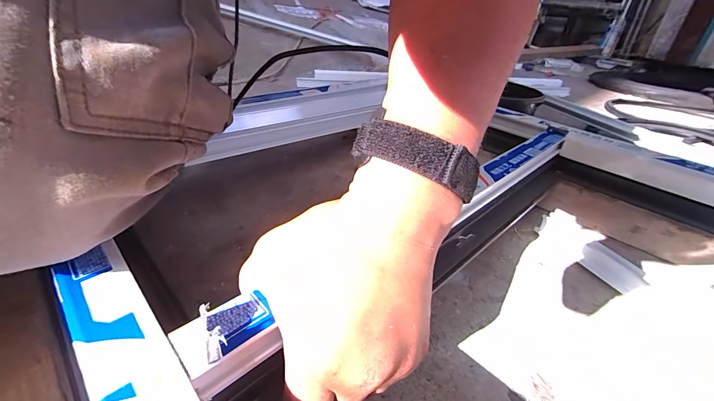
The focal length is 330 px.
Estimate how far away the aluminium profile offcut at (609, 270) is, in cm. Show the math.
Edges: (586, 244), (645, 286)
Actual size ~ 7.6 cm
Size in pixels = sqrt((645 - 586)**2 + (286 - 244)**2) = 72 px
Depth = focal length * actual size / size in pixels = 330 * 7.6 / 72 = 34.8 cm
